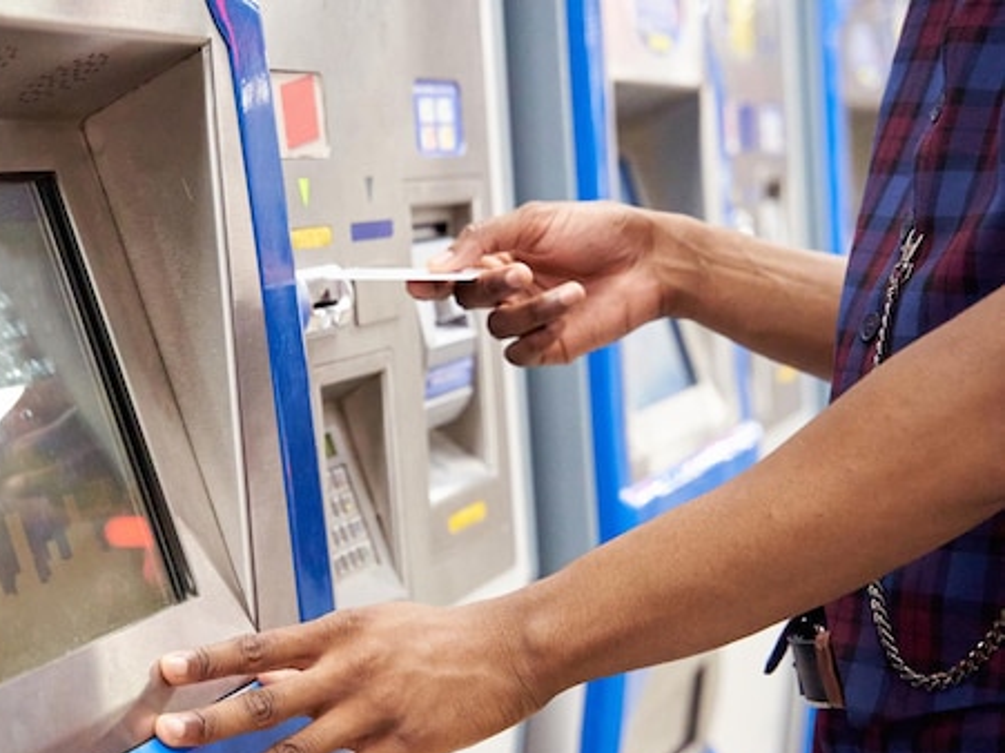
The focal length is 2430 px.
[INFO] Euclidean distance the spot at pixel [596, 27] to the black chain strap at pixel [879, 589] (feet): 2.0
[INFO] Euclidean the spot at pixel [130, 119]–the spot at pixel [558, 257] (feet): 1.4
[INFO] sensor-to-black chain strap distance (feet): 4.7
[INFO] the spot at pixel [558, 257] farther than the spot at pixel [130, 119] by (feet): 1.0
[INFO] the spot at pixel [760, 486] distance from viewpoint (feet): 4.3
[INFO] the spot at pixel [596, 27] distance from viewpoint (feet): 6.2
